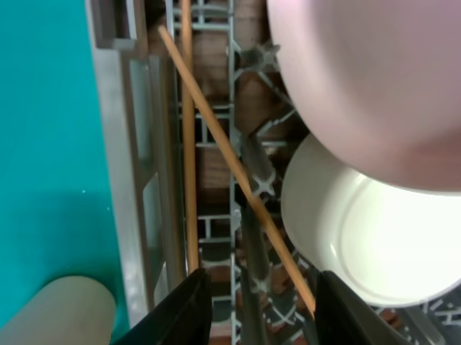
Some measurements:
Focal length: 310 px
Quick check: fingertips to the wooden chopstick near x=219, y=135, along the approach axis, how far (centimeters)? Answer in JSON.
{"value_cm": 9.8}
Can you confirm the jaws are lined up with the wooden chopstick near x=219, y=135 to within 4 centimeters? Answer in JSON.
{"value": true}
